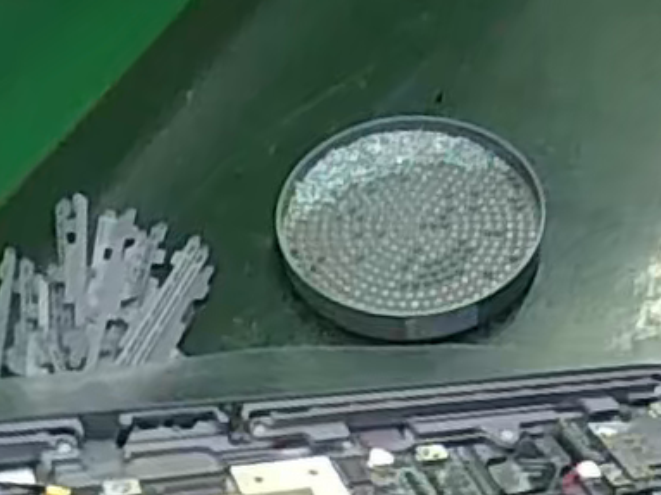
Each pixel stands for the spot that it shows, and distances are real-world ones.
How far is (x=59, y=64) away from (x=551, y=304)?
316 millimetres

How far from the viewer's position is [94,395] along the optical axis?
1.495ft

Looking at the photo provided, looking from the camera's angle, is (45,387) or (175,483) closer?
(175,483)

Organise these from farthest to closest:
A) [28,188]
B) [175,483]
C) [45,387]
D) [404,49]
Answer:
[404,49] → [28,188] → [45,387] → [175,483]

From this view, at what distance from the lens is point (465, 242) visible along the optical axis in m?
0.493

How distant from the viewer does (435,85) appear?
1.837 feet

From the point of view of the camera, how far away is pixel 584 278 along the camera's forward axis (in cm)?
48.2

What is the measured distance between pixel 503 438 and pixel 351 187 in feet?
0.994

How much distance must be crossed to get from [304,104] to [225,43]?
59 mm

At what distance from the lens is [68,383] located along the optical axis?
1.501 ft

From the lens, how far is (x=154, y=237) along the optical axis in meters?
0.515

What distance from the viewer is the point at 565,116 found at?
0.547m

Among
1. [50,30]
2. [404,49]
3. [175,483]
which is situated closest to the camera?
[175,483]

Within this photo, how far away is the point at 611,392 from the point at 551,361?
0.729 ft

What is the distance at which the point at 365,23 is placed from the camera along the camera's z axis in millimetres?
603

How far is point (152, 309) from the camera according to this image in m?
0.486

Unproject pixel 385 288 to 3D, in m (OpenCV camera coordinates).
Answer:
(0.023, 0.017, 0.480)

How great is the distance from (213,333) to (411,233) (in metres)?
0.095

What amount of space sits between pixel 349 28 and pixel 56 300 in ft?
0.717

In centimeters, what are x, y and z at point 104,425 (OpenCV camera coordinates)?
(-3.8, 3.0, 19.8)

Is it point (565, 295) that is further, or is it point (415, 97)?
point (415, 97)

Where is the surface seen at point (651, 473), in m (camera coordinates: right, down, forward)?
(0.063, 0.044, 0.221)
